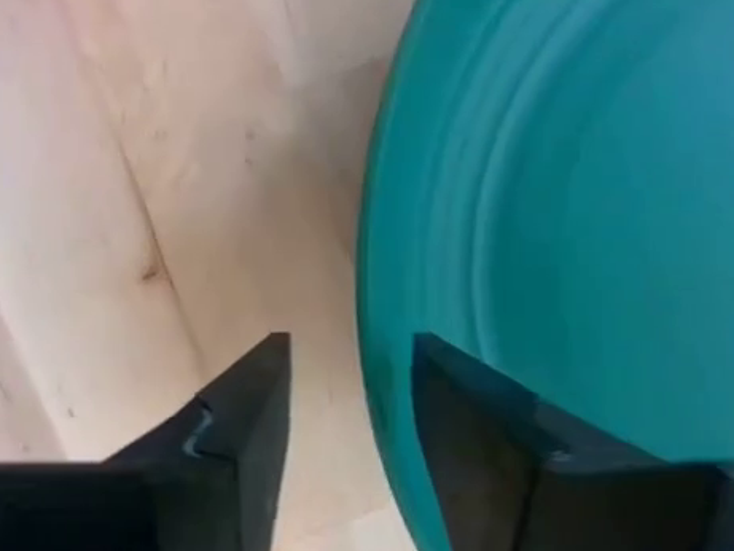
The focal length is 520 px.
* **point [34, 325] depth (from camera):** 13 cm.
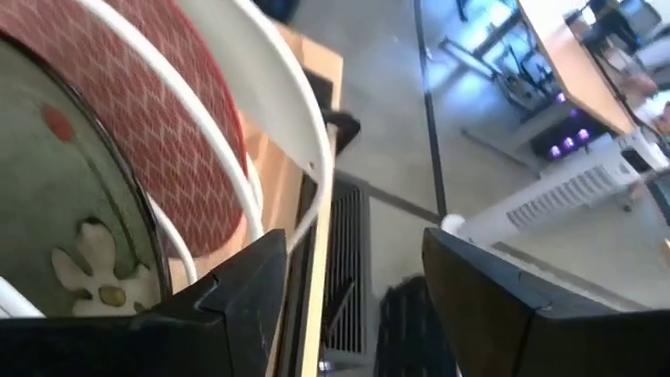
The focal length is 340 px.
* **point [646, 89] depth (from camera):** 261 cm.
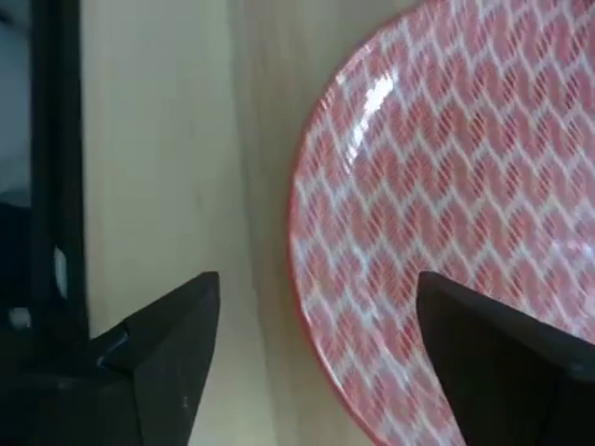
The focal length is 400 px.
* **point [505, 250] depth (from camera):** 17 cm.
